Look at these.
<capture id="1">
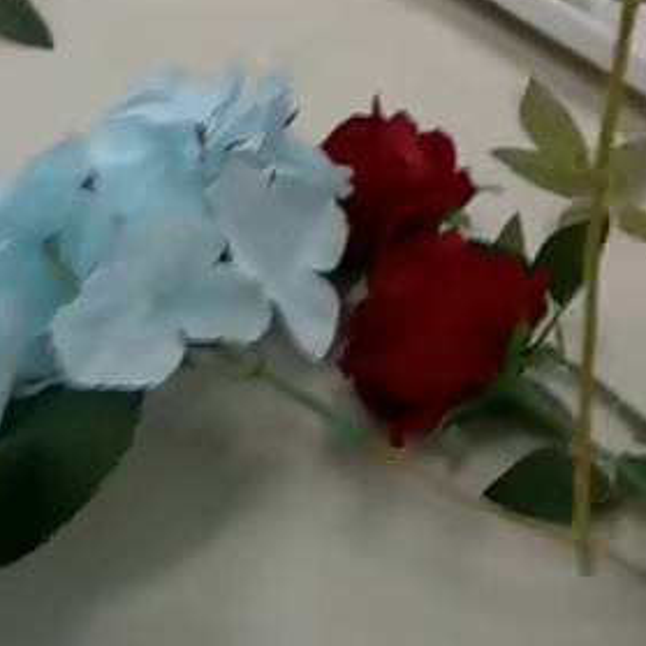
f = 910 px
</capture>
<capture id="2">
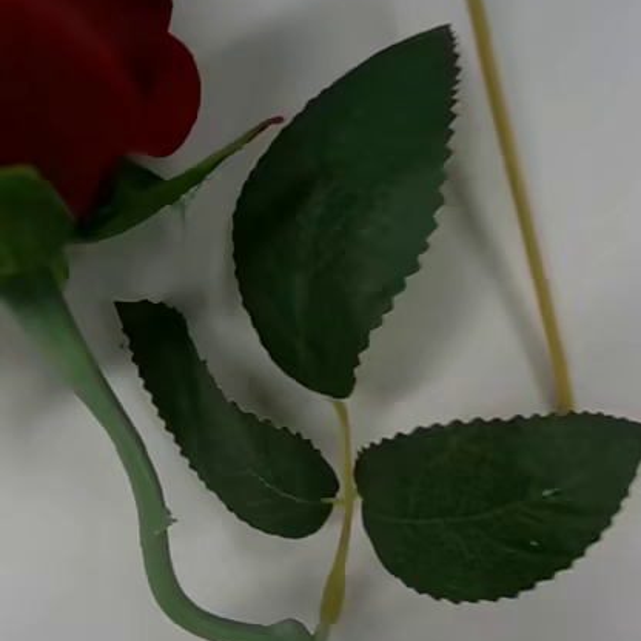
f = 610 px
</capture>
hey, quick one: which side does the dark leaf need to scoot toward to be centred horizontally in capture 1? Right
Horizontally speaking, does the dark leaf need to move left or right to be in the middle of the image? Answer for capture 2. Left
